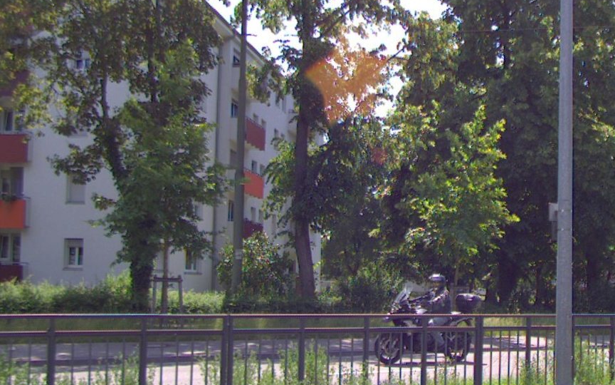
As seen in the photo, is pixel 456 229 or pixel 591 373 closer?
pixel 591 373

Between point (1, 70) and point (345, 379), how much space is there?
1599 cm

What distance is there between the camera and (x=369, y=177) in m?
24.3

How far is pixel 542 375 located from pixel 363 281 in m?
14.7

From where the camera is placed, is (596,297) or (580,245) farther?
(580,245)

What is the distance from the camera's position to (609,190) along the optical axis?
25.2 metres

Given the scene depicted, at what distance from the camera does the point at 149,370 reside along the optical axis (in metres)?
6.80

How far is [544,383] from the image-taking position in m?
7.55

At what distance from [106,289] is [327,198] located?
7547 millimetres

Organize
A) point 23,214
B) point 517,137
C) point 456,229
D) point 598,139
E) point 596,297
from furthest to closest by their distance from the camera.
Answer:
point 23,214 → point 598,139 → point 596,297 → point 517,137 → point 456,229

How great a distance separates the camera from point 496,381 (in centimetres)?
744

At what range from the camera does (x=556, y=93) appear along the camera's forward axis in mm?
7713

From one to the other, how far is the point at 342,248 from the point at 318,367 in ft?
205

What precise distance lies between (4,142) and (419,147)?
17.5 m

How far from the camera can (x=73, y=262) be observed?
30.0 m

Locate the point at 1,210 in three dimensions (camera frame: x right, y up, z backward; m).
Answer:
(-12.62, -0.82, -30.79)

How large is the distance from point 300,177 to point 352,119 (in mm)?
2454

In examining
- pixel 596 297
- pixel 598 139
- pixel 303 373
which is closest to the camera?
pixel 303 373

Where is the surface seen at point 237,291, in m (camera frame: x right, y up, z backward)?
(-2.07, -2.88, -21.30)

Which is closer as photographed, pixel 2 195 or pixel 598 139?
pixel 598 139

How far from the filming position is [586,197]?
84.0 feet

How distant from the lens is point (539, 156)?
24.1 m

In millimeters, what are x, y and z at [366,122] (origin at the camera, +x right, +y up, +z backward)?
(1984, 2179, -23282)
